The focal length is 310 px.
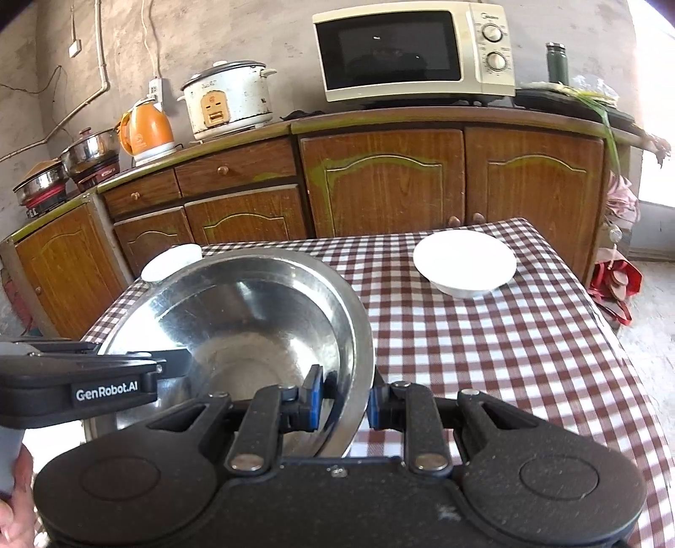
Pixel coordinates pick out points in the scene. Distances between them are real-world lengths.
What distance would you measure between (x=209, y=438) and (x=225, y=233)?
0.869 metres

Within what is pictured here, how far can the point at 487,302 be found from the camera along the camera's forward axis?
412mm

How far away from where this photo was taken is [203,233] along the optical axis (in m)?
0.871

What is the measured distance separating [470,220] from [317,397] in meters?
0.693

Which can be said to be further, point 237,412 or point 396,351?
point 396,351

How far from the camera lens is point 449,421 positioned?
0.088 m

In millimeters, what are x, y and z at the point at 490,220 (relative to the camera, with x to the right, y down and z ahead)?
(359, -177, 671)

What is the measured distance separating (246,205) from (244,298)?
2.263ft

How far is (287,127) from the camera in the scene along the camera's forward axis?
649 millimetres

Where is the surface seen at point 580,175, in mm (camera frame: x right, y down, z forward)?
(573, -284, 539)

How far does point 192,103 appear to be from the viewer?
2.440 ft

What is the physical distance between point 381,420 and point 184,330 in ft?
0.446

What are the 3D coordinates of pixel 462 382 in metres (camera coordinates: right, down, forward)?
(0.133, 0.094, 0.313)

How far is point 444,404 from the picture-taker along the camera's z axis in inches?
3.58

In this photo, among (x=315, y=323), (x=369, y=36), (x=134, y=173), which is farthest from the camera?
(x=134, y=173)

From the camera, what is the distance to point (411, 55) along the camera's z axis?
0.553 metres

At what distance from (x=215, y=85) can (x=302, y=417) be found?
945 mm

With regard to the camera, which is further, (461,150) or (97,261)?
(97,261)

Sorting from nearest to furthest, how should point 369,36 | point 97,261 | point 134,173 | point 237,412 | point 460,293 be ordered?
point 237,412 → point 460,293 → point 369,36 → point 134,173 → point 97,261

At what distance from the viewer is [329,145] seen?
0.657 m

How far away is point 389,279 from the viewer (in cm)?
49.3

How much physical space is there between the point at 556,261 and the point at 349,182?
0.478 meters

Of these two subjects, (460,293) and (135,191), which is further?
(135,191)
